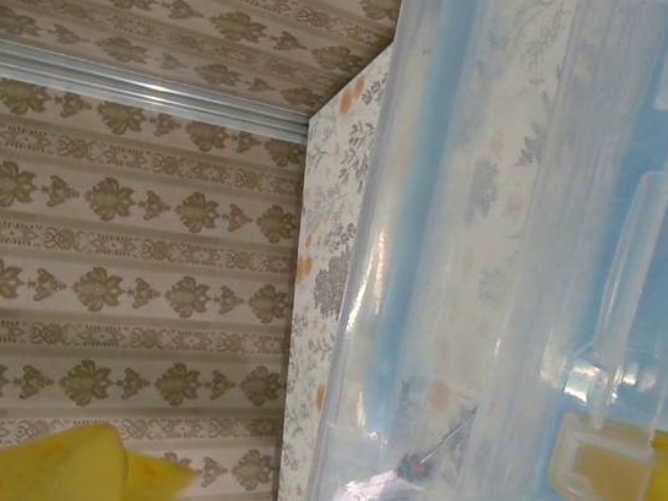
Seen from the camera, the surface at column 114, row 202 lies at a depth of 75 centimetres.
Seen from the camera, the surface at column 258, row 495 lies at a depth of 80 centimetres.
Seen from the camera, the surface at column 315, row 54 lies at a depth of 66 centimetres.
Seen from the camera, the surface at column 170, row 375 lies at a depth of 76 centimetres.
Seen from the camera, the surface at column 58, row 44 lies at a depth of 68 centimetres.
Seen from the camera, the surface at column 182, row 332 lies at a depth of 78 centimetres.
